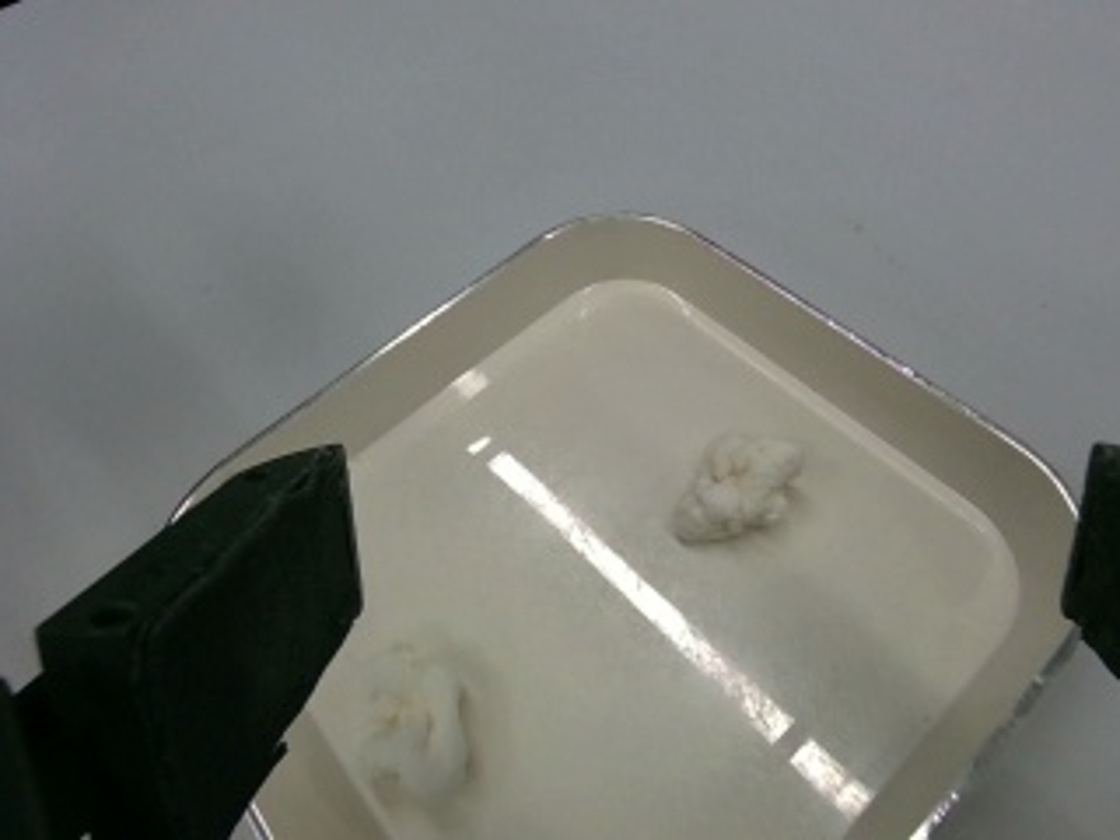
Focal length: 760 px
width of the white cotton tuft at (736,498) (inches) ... 0.8
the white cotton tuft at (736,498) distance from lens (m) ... 0.156
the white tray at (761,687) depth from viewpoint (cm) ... 14.6
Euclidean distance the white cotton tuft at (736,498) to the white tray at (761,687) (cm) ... 3.7
